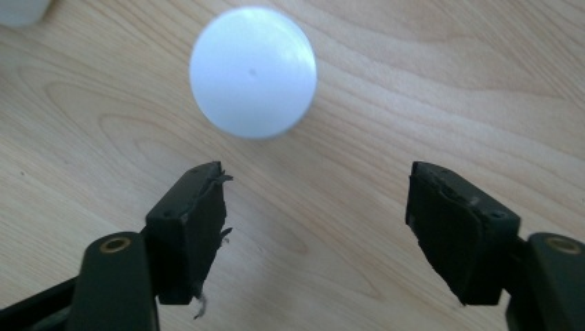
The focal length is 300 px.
the surface at (25, 86) depth value: 146 millimeters
the surface at (276, 242) camera depth: 157 millimeters
farther item, the surface at (289, 48) vs the surface at (453, 61): The surface at (453, 61)
